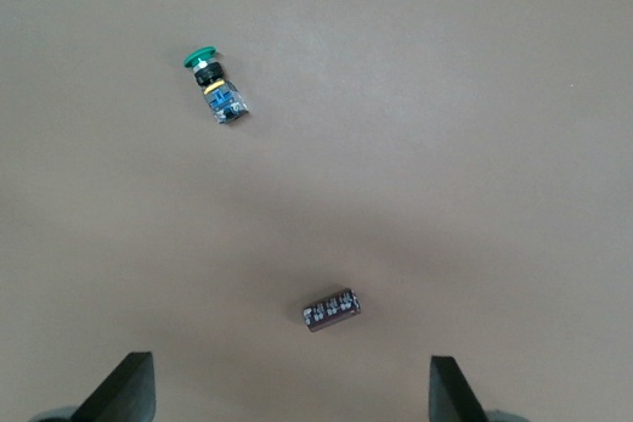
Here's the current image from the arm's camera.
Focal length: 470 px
The left-right offset of the small dark component at x=339, y=307 with respect to the end effector is 2.8 centimeters right.
Along the tool axis, the small dark component at x=339, y=307 sits beyond the tool tip by 35.9 centimeters.
